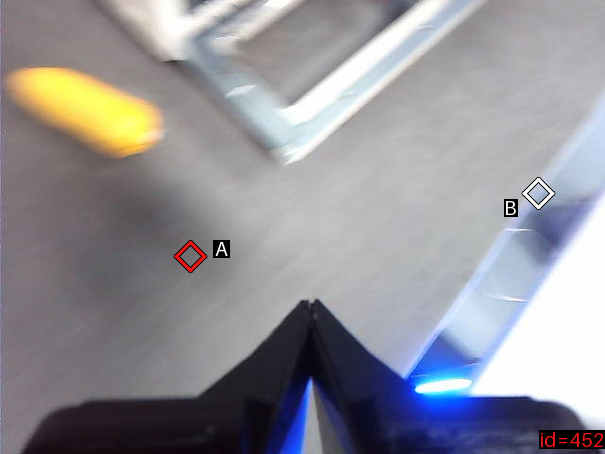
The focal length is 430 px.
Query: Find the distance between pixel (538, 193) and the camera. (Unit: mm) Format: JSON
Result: {"value_mm": 456}
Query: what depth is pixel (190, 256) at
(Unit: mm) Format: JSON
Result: {"value_mm": 384}
